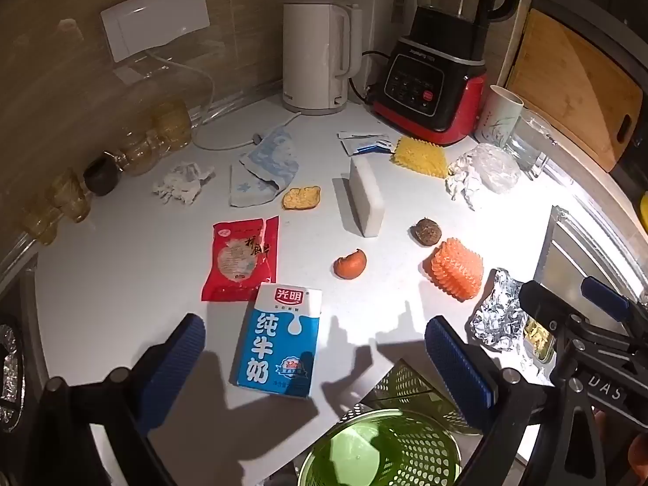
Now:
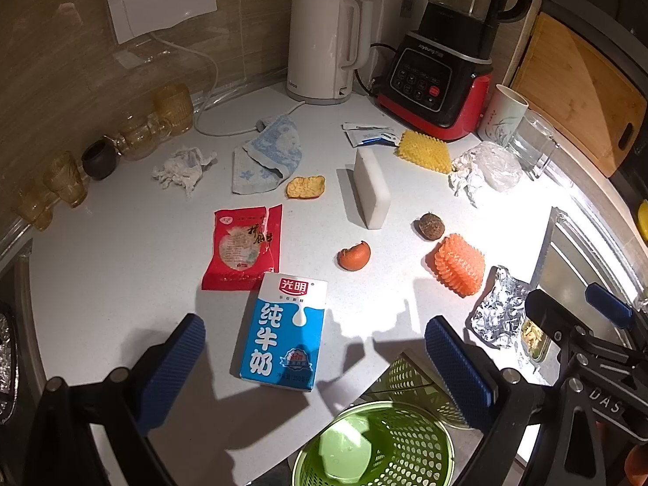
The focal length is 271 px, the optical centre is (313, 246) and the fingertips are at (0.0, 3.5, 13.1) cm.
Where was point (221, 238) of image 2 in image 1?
[220, 251]
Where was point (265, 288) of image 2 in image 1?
[261, 298]
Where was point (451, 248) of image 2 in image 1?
[447, 253]
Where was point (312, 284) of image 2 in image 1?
[307, 293]
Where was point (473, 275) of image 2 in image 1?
[471, 278]
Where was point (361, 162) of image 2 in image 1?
[355, 170]
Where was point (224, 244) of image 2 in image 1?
[222, 256]
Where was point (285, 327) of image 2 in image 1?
[280, 336]
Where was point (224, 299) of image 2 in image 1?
[222, 309]
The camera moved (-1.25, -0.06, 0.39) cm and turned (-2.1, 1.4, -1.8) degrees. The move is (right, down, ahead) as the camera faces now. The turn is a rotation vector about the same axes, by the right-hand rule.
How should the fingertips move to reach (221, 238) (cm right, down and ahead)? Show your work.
Same point in image 1: (220, 251)
Lens distortion: small
With the camera's turn undone = (220, 251) rotated by (2.1, -1.4, 1.8) degrees = (213, 238)
Disparity in x = 213 - 221 = -8 px, too small to triangulate
Depth by eye ~ 31.6 cm
Right of the camera ~ -11.2 cm
Down from the camera ~ -0.9 cm
From the fingertips = (right, down, depth) - fingertips = (-11.2, -0.9, 31.6) - (0.0, 3.5, 13.1) = (-11.2, -4.4, 18.5) cm
Between the fingers? no
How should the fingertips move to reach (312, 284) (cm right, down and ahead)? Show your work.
Same point in image 1: (307, 293)
Lens distortion: small
With the camera's turn undone = (307, 293) rotated by (2.1, -1.4, 1.8) degrees = (299, 283)
Disparity in x = 299 - 312 = -13 px
Pixels from centre = 299 - 313 = -14 px
Depth = (focal length * move right - pixels from centre * move ahead) / disparity = (271 * (-1.25) - (-14) * 0.39) / (-13) = (-338.75 - (-5.46)) / (-13) = -333.29 / (-13) = 25.6 cm
Right of the camera = (x - centre x) * depth / focal length = (312 - 313) * 25.6 / 271 = -0.1 cm
Down from the camera = (y - centre y) * depth / focal length = (284 - 246) * 25.6 / 271 = 3.6 cm
From the fingertips = (right, down, depth) - fingertips = (-0.1, 3.6, 25.6) - (0.0, 3.5, 13.1) = (-0.1, 0.1, 12.5) cm
Between the fingers? no
